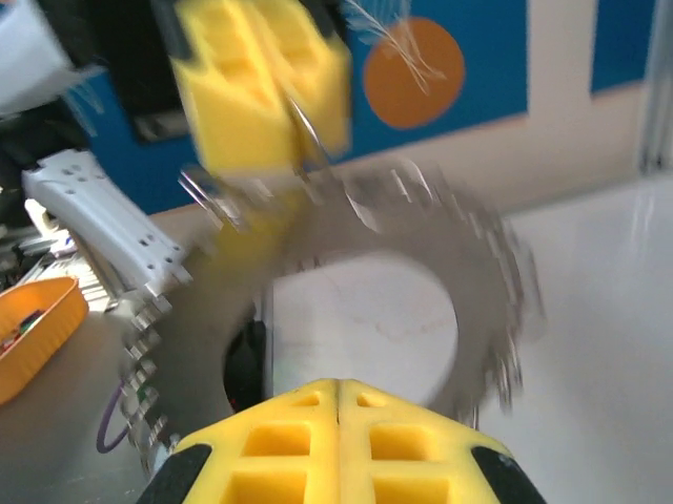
* **the point at x=373, y=112 camera depth:** 667 mm
* **the point at x=284, y=396 camera depth:** 82 mm
* **the point at x=465, y=445 camera depth:** 64 mm
